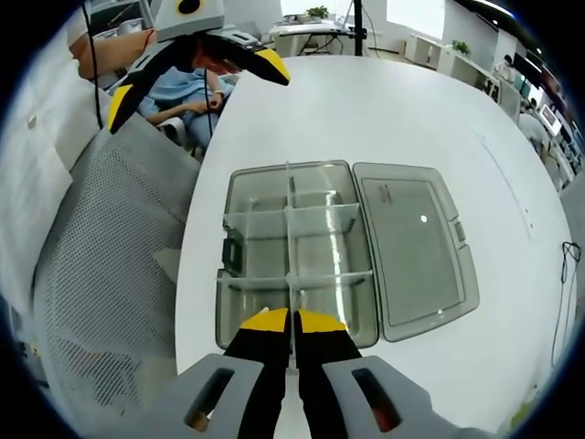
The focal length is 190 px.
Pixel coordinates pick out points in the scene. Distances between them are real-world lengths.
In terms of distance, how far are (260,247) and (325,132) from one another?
0.193 metres

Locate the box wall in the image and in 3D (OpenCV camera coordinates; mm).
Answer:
[222,274], at (-53, 38, 136)

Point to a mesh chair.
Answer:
(101, 274)

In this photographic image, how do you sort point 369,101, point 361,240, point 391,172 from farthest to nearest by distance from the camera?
point 369,101
point 391,172
point 361,240

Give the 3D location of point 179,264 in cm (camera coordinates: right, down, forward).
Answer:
(-13.0, 4.7, 19.2)

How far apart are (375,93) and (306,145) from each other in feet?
0.790

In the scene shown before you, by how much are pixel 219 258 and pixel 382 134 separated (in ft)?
0.922

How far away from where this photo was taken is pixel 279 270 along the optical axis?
0.587 ft

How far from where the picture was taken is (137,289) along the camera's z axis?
0.154m

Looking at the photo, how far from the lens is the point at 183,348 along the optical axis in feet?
0.482

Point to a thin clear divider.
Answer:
(291, 239)

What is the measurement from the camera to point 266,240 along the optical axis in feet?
0.635

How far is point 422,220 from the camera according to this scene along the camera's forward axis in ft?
0.525

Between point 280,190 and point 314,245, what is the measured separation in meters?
0.069

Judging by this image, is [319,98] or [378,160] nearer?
[378,160]

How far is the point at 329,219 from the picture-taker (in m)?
0.166

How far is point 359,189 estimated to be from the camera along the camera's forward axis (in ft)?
0.532

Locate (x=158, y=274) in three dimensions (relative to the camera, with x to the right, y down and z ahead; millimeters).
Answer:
(-159, 60, 184)

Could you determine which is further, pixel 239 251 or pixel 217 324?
pixel 239 251

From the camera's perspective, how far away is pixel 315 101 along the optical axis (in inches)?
12.25
